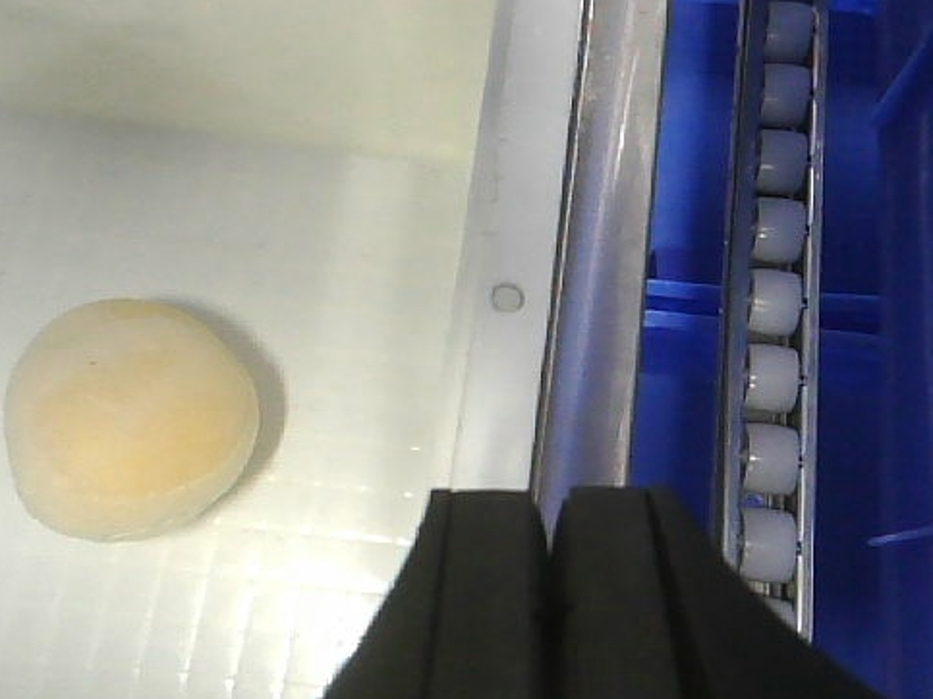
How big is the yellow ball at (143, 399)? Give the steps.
True span ≈ 8.8 cm
Edge pixels: (143, 300), (143, 539)
Apparent span = 539 − 300 = 239 px
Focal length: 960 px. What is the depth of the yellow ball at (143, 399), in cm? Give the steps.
Depth = focal length × true span / apparent span = 960 × 8.8 / 239 = 35.3 cm
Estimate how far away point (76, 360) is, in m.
0.338
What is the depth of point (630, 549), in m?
0.100
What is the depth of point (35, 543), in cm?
36.1
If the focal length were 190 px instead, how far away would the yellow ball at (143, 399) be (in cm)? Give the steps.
Depth = focal length × true span / apparent span = 190 × 8.8 / 239 = 7.0 cm
